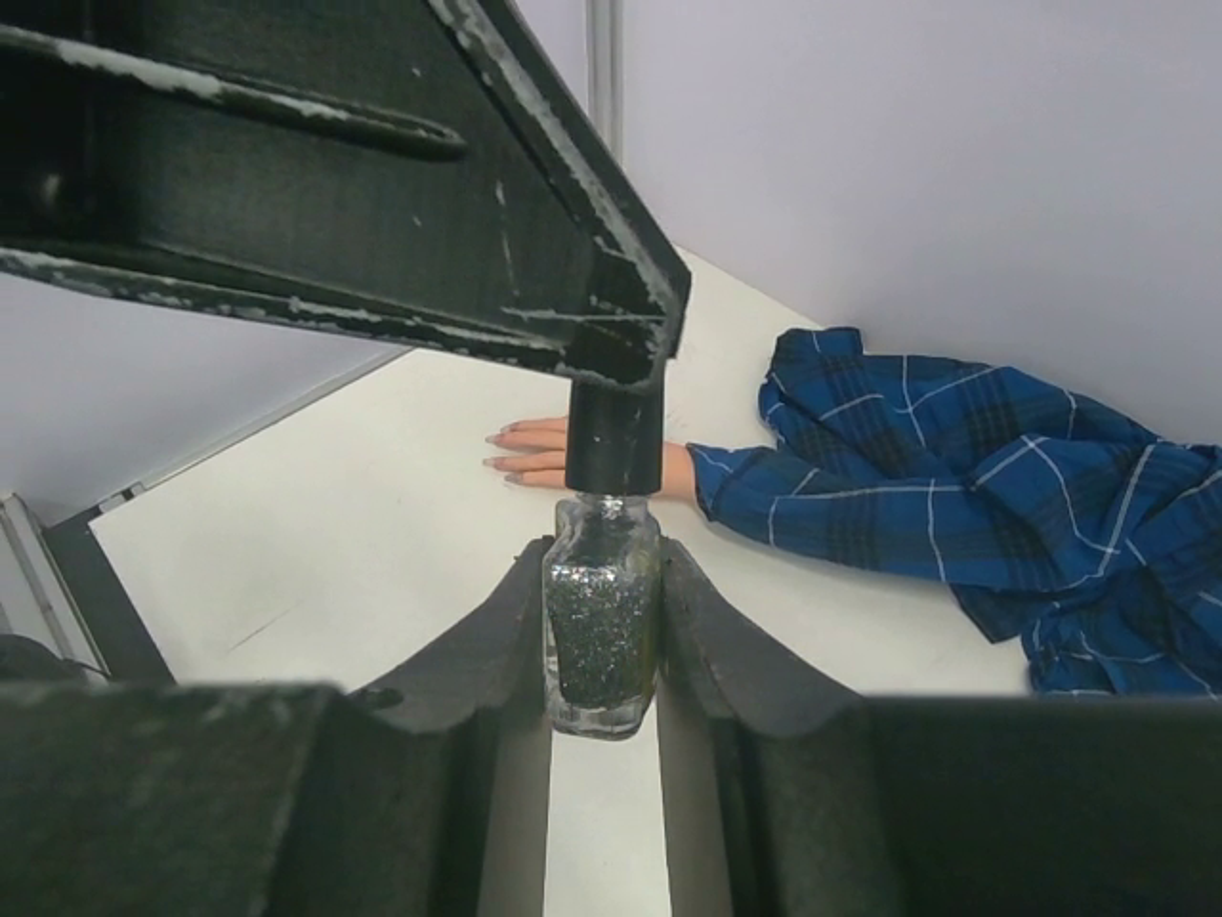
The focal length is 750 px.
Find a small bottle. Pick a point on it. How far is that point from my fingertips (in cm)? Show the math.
Where the fingertips would meet: at (606, 555), depth ≈ 14.9 cm
Small bottle: at (604, 558), depth ≈ 10.9 cm
Forward = object depth − fingertip depth = 10.9 − 14.9 = -4.0 cm
Right of the fingertips ≈ 0.0 cm
Down from the fingertips ≈ -0.4 cm
Straight-line distance = √(forward² + right² + down²) = √((-4.0)² + 0.0² + (-0.4)²) = 4.0 cm
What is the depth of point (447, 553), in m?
0.635
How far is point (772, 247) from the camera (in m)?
0.825
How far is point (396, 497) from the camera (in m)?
0.676
